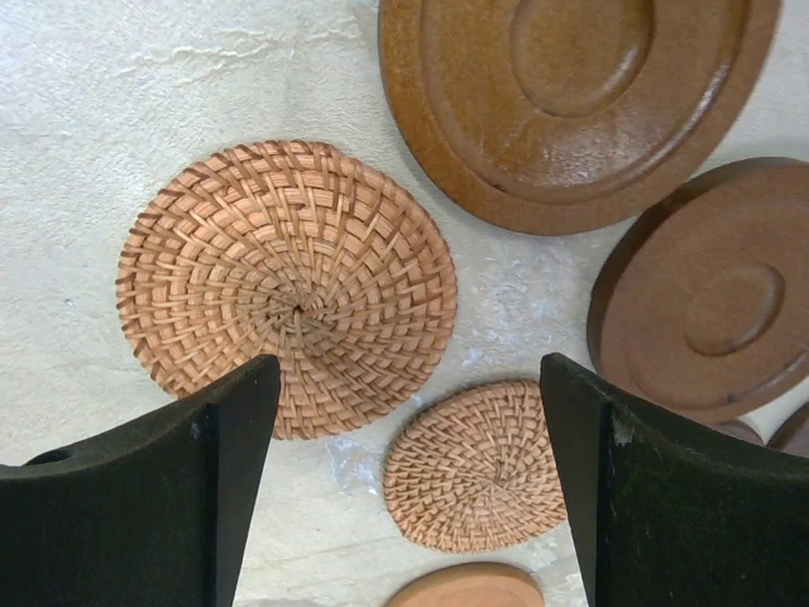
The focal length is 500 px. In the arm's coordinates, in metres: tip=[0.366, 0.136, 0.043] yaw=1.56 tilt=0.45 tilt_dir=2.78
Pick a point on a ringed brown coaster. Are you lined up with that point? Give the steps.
Ringed brown coaster: at (282, 249)
Where the gripper would land: (398, 326)
Error right in the image ≈ -0.035 m
Error up in the image ≈ 0.030 m
Image right, in the arm's axes = (cos(yaw), sin(yaw)) = (cos(1.56), sin(1.56)) = (0.011, 1.000)
Image up, in the arm's axes = (-sin(yaw), cos(yaw)) = (-1.000, 0.011)
Move = error right × image right + error up × image up = -0.035 × (0.011, 1.000) + 0.030 × (-1.000, 0.011) = (-0.030, -0.035) m
New position = tip + move = (0.366, 0.136) + (-0.030, -0.035) = (0.336, 0.101) m
Length of the move = √((-0.030)² + (-0.035)²) = 0.046 m
Lined up (within 0.02 m)? 0.046 ≥ 0.02, so no
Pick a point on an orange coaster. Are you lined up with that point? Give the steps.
Orange coaster: at (489, 584)
Where the gripper would land: (398, 326)
Error right in the image ≈ 0.044 m
Error up in the image ≈ -0.155 m
Image right, in the arm's axes = (cos(yaw), sin(yaw)) = (cos(1.56), sin(1.56)) = (0.011, 1.000)
Image up, in the arm's axes = (-sin(yaw), cos(yaw)) = (-1.000, 0.011)
Move = error right × image right + error up × image up = 0.044 × (0.011, 1.000) + (-0.155) × (-1.000, 0.011) = (0.155, 0.042) m
New position = tip + move = (0.366, 0.136) + (0.155, 0.042) = (0.521, 0.178) m
Length of the move = √(0.155² + 0.042²) = 0.161 m
Lined up (within 0.02 m)? 0.161 ≥ 0.02, so no
